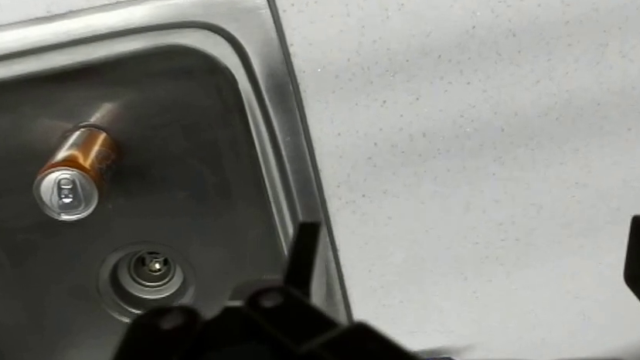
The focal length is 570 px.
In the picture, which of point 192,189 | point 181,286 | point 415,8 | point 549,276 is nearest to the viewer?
point 415,8

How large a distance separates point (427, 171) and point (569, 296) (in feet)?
0.799

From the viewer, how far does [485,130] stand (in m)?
0.541

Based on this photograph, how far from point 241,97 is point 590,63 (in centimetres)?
33.2

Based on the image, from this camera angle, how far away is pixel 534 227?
0.590 metres

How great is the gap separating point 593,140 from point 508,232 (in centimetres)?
12.9

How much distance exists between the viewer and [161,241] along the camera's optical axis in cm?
69.4

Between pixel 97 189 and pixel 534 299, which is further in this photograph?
pixel 534 299

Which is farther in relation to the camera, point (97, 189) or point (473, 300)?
point (473, 300)

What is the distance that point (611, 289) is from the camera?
635 millimetres

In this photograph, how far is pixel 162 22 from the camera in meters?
0.464

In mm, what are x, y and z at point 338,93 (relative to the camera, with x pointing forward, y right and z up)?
(512, 18, 78)

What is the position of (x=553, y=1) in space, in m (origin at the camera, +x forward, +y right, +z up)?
(0.500, 0.212, 0.162)

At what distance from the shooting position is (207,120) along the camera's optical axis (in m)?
0.637

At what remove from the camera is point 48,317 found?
0.717m

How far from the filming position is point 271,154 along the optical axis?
523 mm

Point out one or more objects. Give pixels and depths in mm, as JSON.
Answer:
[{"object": "can", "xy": [84, 158], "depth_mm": 568}, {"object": "sink", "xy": [271, 97], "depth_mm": 503}]

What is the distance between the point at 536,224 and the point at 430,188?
130 mm
